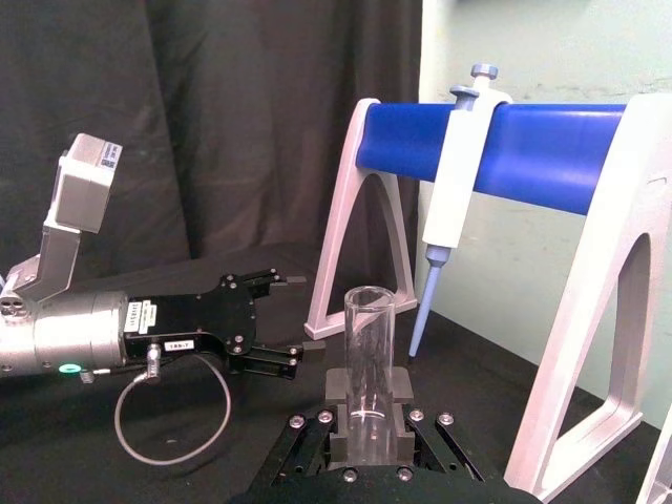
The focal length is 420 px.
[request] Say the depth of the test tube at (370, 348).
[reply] 5.5 in
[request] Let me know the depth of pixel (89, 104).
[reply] 23.4 in
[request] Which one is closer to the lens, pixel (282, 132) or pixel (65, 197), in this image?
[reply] Pixel (65, 197)
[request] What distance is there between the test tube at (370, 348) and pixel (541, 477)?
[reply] 9.0 in
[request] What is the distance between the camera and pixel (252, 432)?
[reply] 14.5 in
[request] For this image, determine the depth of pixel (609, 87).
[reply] 23.2 in
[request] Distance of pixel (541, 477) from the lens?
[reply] 11.1 in
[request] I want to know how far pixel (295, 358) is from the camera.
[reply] 12.9 in
